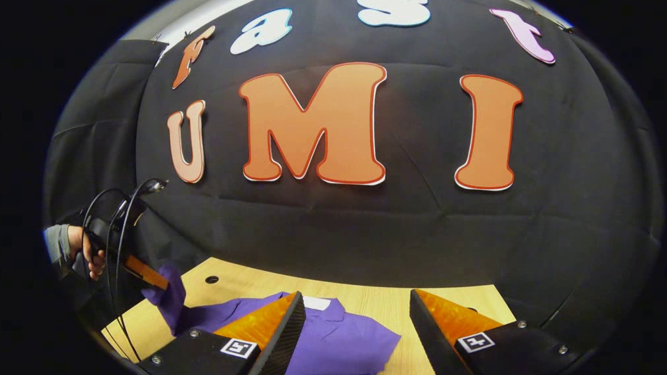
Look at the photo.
1. Report the depth value at the spot at pixel (310, 279).
64 centimeters
2. What distance is the spot at pixel (451, 158) from the camera at?
40 centimeters
3. How far back from the spot at pixel (370, 82) is the spot at pixel (338, 278) along the optical axis?
23 centimeters
4. Order the spot at pixel (322, 325) and the spot at pixel (351, 342) by distance to the camera: which is closest?
the spot at pixel (351, 342)
5. What's the camera's distance to the spot at pixel (326, 144)?
45 centimeters
6. How long would a straight line from the spot at pixel (310, 279) to the spot at pixel (451, 158) be?
59 centimeters
7. In the actual world, the spot at pixel (370, 82) is how far from the spot at pixel (322, 325)?
63 centimeters
